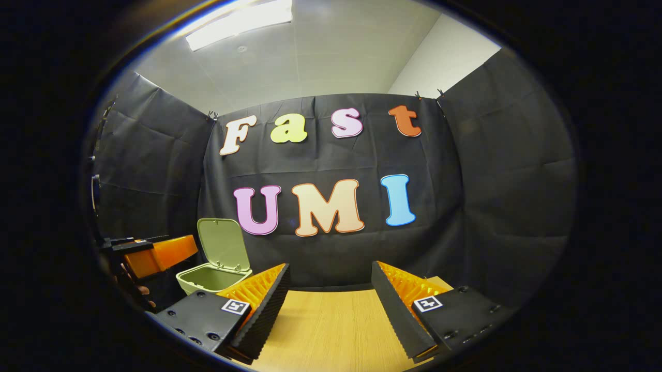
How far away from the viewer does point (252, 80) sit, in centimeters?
174.5 cm
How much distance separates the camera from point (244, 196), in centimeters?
84.9 cm
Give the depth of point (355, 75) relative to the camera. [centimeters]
184.5 cm
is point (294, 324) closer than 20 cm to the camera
no
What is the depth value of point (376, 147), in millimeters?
880 mm
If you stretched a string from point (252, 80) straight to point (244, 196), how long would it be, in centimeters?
232.7 cm
